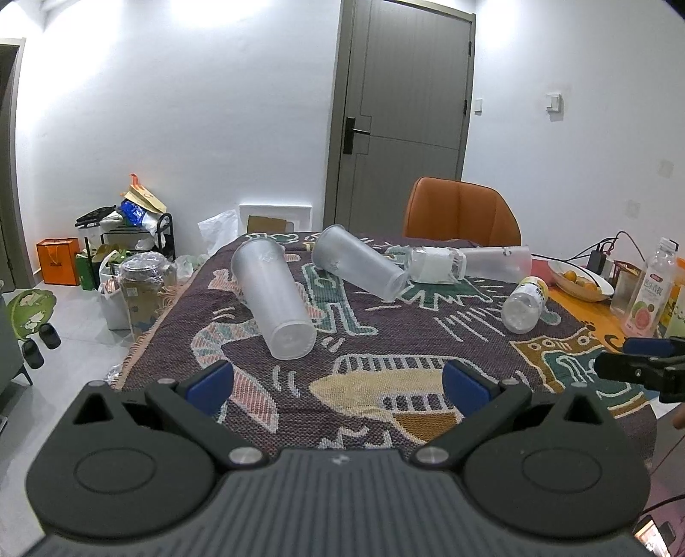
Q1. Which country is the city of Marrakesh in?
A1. Marrakesh is in Morocco.

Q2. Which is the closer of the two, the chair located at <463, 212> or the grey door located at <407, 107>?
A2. chair

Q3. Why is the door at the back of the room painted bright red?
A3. The door at the back isn't red; it is grey.

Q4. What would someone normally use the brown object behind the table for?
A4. It is a chair, normally used for sitting on.

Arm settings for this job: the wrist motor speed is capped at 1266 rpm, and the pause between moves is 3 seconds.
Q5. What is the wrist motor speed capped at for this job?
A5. The wrist motor speed is capped at 1266 rpm.

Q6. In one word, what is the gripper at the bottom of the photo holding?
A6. Nothing

